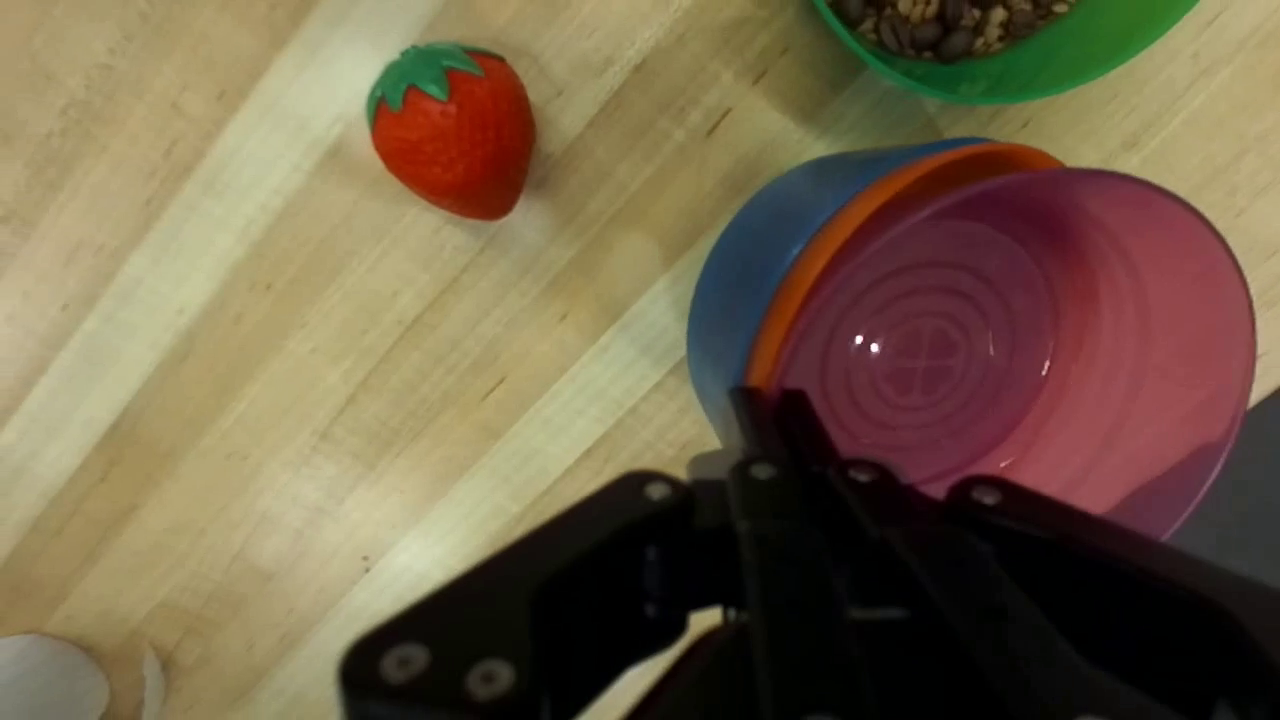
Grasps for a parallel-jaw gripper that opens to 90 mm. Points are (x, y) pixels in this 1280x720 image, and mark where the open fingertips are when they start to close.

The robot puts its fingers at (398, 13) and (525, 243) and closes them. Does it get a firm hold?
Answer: Yes

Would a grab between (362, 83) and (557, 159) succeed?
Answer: Yes

